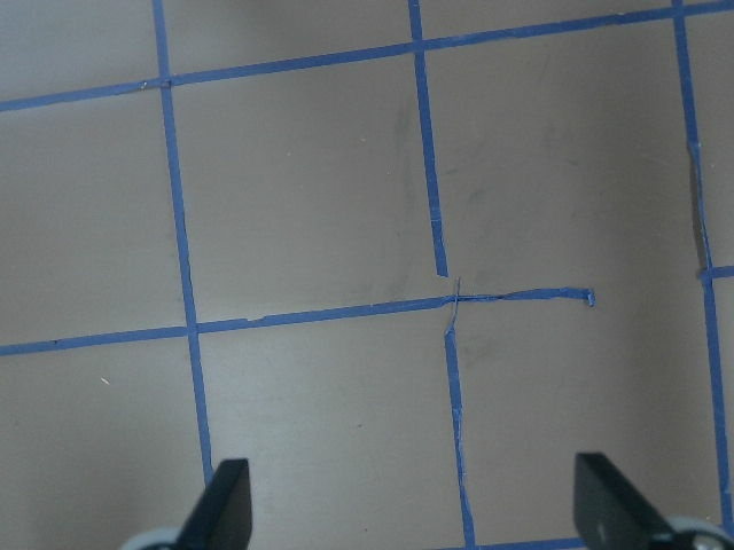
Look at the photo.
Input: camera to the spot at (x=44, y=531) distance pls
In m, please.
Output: Approx. 0.530 m
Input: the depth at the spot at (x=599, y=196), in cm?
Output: Approx. 48.7 cm
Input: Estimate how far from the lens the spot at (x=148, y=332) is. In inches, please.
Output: Approx. 20.3 in
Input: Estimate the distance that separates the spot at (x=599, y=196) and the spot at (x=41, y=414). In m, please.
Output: Approx. 0.576 m
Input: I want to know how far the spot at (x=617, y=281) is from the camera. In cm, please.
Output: Approx. 48.8 cm
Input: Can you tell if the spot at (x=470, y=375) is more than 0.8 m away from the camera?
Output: Nope
